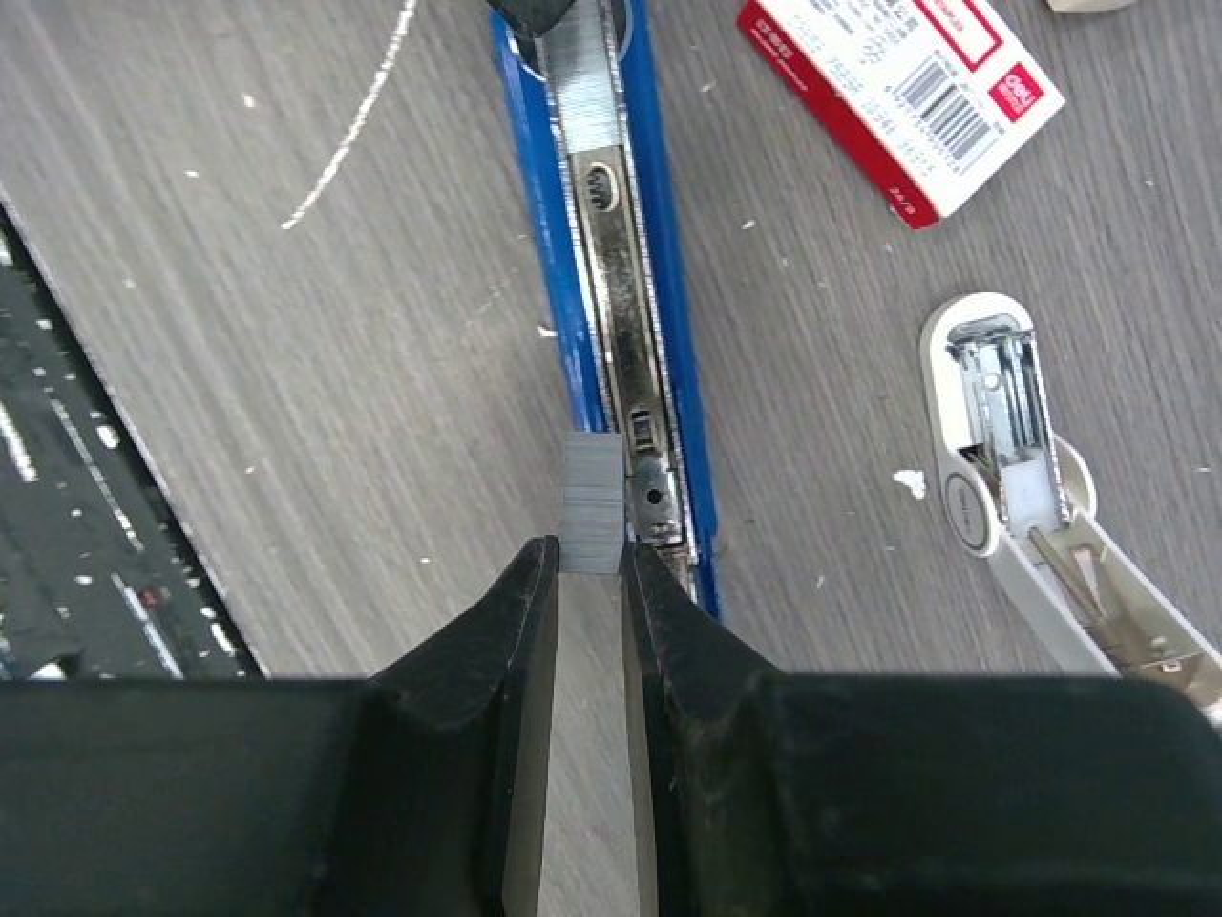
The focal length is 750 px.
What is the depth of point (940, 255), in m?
0.193
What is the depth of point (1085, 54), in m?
0.183
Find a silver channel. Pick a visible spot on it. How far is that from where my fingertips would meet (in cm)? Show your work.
Where the fingertips would meet: pixel (589, 557), depth ≈ 14.9 cm
Silver channel: pixel (579, 56), depth ≈ 15.5 cm
Forward = object depth - fingertip depth = 15.5 - 14.9 = 0.6 cm
Right of the fingertips ≈ -0.2 cm
Down from the fingertips ≈ -10.3 cm
Straight-line distance = sqrt(forward^2 + right^2 + down^2) = sqrt(0.6^2 + (-0.2)^2 + (-10.3)^2) = 10.3 cm
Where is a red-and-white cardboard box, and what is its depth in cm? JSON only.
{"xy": [930, 94], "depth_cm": 16.9}
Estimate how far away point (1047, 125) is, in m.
0.187
